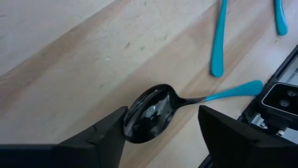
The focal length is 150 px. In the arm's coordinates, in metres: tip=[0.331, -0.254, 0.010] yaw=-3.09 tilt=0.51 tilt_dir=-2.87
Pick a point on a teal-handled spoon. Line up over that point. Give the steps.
Teal-handled spoon: pixel (153, 112)
Where the gripper would land: (164, 111)
Offset right in the image ≈ -0.009 m
Offset up in the image ≈ 0.001 m
Image right, in the arm's axes = (cos(yaw), sin(yaw)) = (cos(-3.09), sin(-3.09)) = (-0.999, -0.052)
Image up, in the arm's axes = (-sin(yaw), cos(yaw)) = (0.052, -0.999)
Move = offset right × image right + offset up × image up = -0.009 × (-0.999, -0.052) + 0.001 × (0.052, -0.999) = (0.009, -0.001) m
New position = tip + move = (0.331, -0.254) + (0.009, -0.001) = (0.340, -0.255) m
Length of the move = √(0.009² + (-0.001)²) = 0.009 m
Lined up before the move (within 0.02 m)? 0.009 < 0.02, so yes
